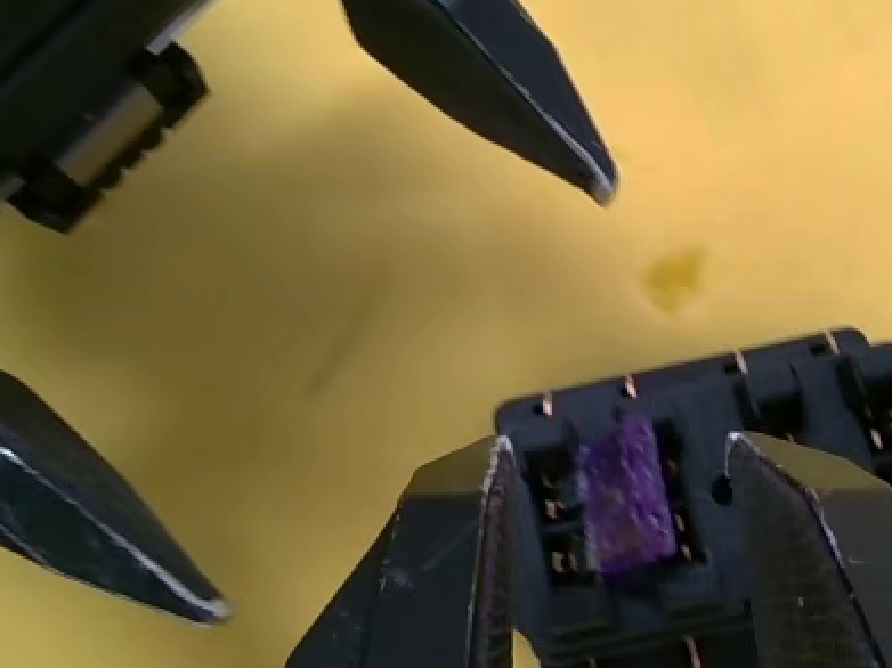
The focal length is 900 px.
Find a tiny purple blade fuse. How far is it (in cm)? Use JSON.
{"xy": [621, 482], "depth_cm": 13.9}
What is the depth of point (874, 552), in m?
0.07
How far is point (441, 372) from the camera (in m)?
0.17
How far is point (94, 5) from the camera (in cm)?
12.9
